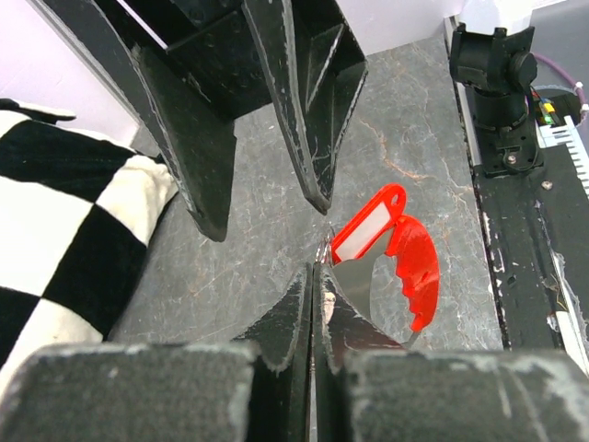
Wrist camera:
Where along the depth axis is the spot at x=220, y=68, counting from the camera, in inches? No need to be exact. 7 inches, roughly.
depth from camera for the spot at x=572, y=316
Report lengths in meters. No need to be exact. About 0.36 meters from the camera.
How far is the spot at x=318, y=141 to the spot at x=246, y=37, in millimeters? Around 63 millimeters, point to point.
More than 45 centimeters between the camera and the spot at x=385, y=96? yes
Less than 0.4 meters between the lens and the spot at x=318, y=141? yes
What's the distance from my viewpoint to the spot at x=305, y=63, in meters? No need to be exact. Around 0.16 meters.
